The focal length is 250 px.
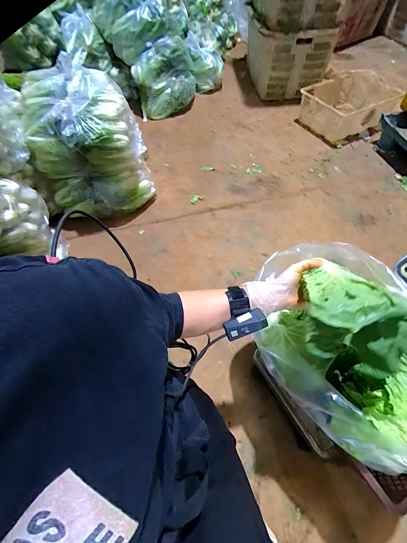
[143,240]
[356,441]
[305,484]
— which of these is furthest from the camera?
[143,240]

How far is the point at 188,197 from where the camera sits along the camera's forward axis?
1.23 meters

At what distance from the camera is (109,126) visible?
896 millimetres

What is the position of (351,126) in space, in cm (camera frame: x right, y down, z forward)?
(85.8, -84.1, 143.1)

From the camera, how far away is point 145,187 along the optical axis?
3.683ft

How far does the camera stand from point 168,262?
104.9 cm

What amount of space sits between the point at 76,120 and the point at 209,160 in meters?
0.71

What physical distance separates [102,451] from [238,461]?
313 mm

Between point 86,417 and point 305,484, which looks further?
point 305,484

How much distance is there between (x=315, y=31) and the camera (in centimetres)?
149.8

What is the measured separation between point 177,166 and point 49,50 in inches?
39.73

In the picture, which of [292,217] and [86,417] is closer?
[86,417]

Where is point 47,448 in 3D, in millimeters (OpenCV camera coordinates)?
(-93, 106, 147)

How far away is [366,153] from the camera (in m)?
1.39

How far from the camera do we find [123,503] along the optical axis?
0.567ft

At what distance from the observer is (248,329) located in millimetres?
410

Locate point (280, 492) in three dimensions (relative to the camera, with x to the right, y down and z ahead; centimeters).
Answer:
(19.8, 56.9, 63.7)

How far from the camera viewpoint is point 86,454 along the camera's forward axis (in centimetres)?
15.9

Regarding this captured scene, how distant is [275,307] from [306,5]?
1.86m

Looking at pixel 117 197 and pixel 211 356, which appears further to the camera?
pixel 117 197

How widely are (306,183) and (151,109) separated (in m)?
1.02

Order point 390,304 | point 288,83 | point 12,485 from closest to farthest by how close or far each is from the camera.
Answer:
point 12,485 → point 390,304 → point 288,83

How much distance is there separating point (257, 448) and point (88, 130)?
1157 millimetres
